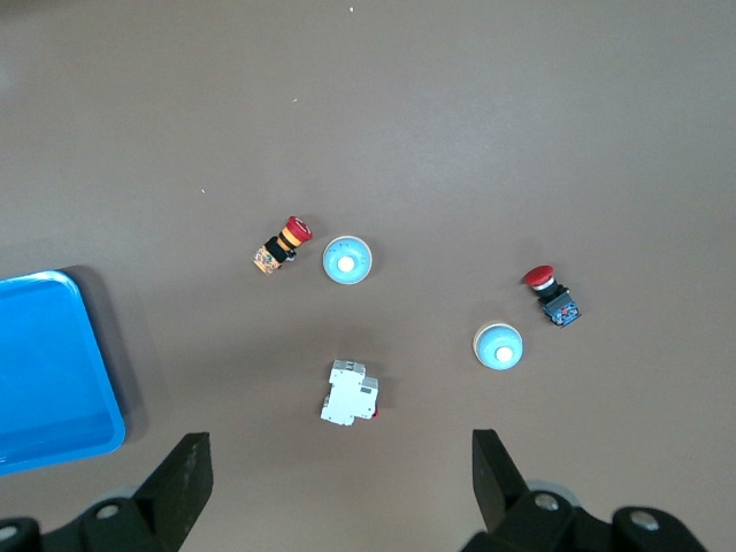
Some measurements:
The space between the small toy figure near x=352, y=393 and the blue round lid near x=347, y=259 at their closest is 10.6 cm.
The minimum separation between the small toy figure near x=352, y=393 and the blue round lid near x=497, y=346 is 13.4 cm.
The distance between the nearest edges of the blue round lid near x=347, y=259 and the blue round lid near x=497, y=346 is 16.9 cm.
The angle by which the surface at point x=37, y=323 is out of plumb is 89 degrees.
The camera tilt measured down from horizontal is 80 degrees.
